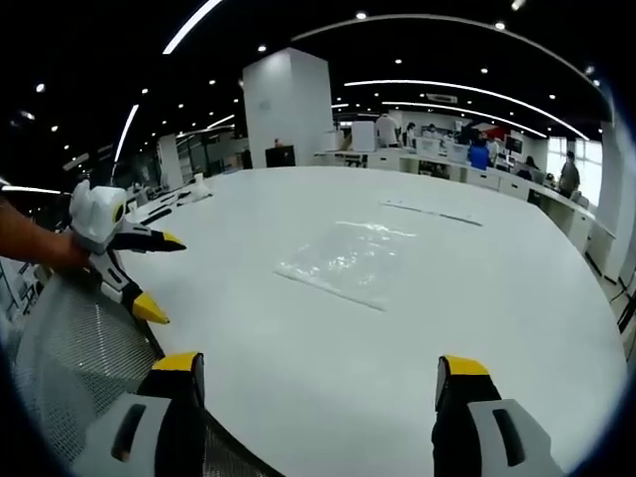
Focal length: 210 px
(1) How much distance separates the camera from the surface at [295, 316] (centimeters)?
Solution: About 23.0 centimeters.
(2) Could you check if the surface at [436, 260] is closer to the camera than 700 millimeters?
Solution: yes
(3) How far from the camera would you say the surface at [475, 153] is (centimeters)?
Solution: About 173.0 centimeters.
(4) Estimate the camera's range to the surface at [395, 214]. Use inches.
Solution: It's roughly 19.3 inches from the lens.
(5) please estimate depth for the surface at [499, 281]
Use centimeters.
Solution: I'd say 23.6 centimeters.
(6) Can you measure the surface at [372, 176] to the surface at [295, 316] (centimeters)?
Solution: Roughly 84.4 centimeters in a straight line.
